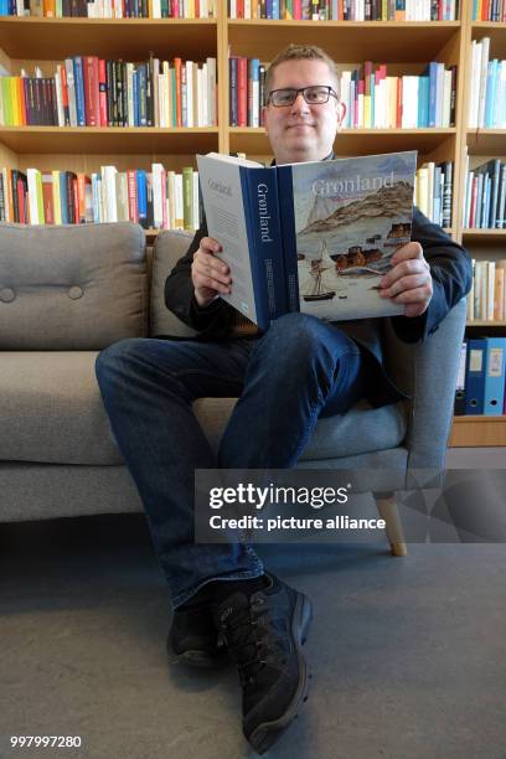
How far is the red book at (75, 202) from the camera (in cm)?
197.7
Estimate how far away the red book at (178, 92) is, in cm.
192.0
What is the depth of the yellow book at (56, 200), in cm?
197.0
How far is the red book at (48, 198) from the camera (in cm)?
196.9
